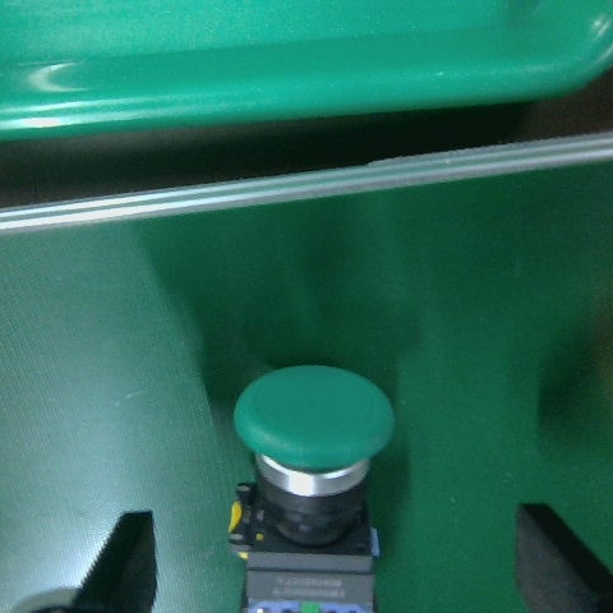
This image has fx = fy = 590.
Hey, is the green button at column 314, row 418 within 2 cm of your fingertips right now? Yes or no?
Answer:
No
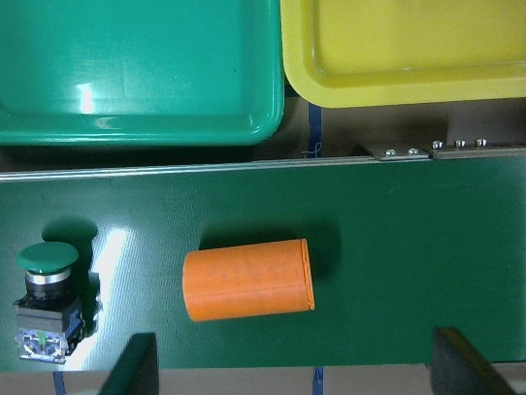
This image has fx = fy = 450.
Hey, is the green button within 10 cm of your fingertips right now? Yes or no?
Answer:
No
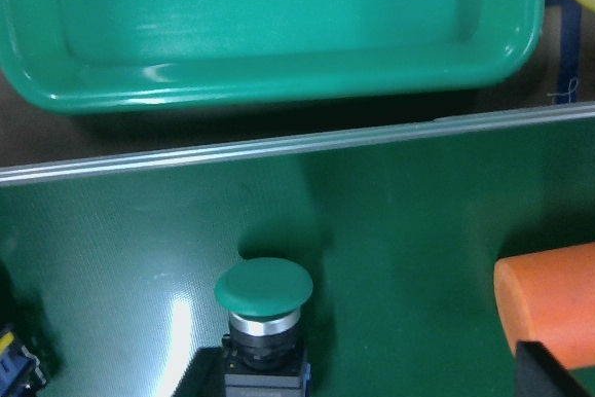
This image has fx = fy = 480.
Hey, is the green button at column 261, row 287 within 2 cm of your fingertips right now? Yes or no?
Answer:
No
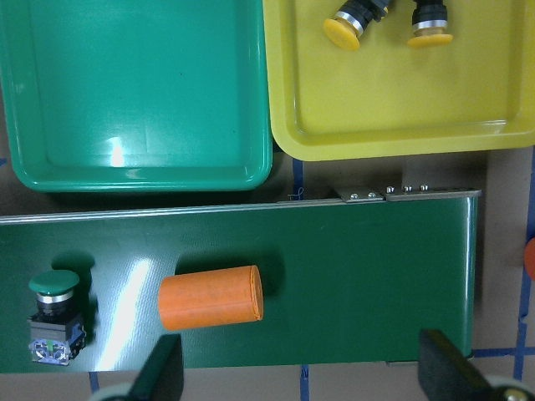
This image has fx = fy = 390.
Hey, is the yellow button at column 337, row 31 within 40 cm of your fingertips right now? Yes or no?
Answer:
Yes
